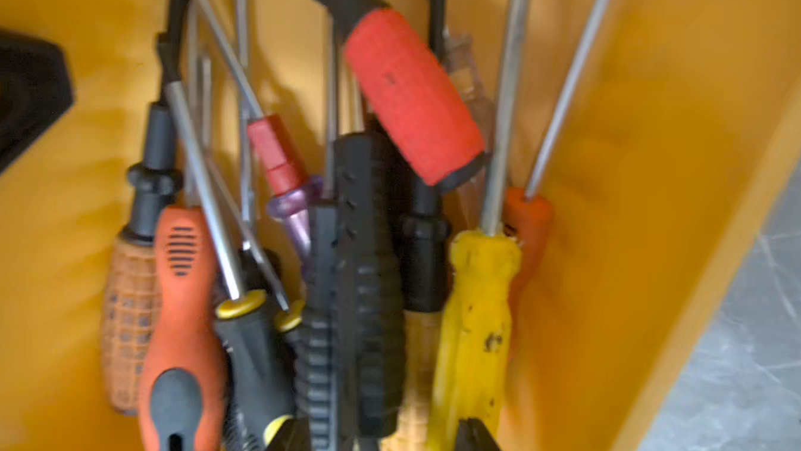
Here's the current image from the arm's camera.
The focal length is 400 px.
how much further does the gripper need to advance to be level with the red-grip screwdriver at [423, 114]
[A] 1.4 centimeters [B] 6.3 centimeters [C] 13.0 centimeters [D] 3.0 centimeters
D
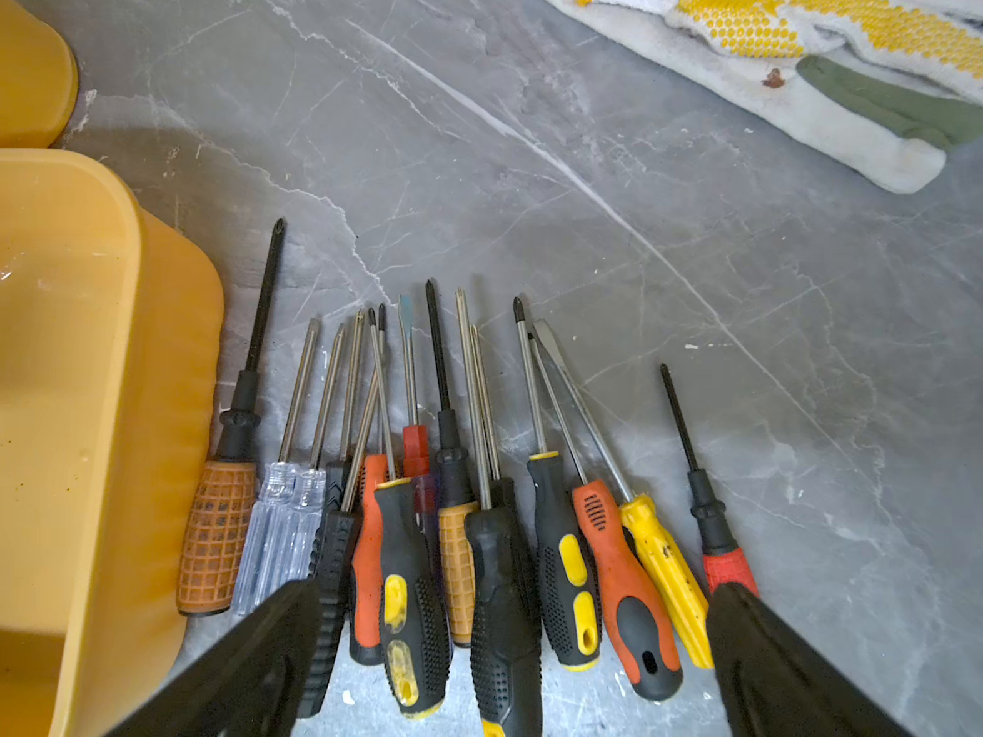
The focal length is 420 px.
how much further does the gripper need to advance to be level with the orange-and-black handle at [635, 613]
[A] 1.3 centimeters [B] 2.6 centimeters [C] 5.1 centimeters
C
